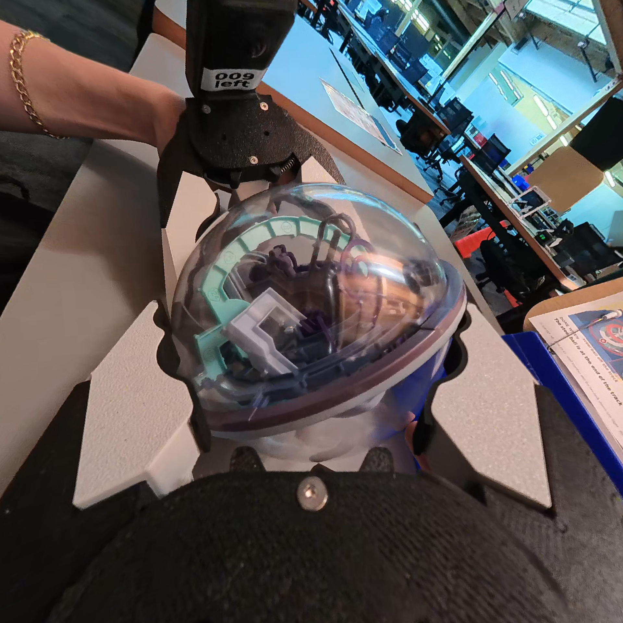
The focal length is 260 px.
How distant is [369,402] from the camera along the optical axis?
103 mm

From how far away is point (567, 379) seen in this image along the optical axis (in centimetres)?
32.0

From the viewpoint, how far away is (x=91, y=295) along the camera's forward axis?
178mm

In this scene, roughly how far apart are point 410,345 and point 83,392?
101mm

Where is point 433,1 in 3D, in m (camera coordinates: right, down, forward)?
(2.237, -5.662, 4.773)

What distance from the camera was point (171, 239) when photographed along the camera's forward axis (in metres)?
0.165

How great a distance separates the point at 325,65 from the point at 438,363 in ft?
4.152

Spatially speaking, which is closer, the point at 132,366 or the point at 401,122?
the point at 132,366

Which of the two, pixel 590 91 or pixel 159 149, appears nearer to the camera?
pixel 159 149

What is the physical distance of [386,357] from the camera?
0.090 m

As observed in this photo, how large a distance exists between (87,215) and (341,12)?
18.642 feet

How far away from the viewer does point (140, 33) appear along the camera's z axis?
1.029 meters

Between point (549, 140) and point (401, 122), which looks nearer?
point (401, 122)

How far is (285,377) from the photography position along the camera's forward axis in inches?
3.75

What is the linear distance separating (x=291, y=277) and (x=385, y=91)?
429.5 cm

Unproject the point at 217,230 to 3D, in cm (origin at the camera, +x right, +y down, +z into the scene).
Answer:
(-4.8, -4.1, 13.2)

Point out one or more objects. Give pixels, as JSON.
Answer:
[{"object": "clear maze ball", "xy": [313, 320]}]

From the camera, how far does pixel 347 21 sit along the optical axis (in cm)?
376.8
